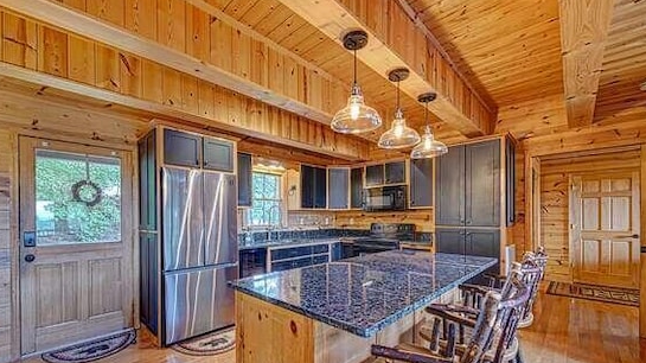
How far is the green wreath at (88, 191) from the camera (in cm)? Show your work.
Edge pixels: (70, 193), (102, 193)
True size ≈ 33.6 cm
Size in the image = 102 - 70 = 32 px
Focal length ≈ 320 px
Distance from the camera = focal length × true size / size in the image = 320 × 33.6 / 32 = 336.0 cm
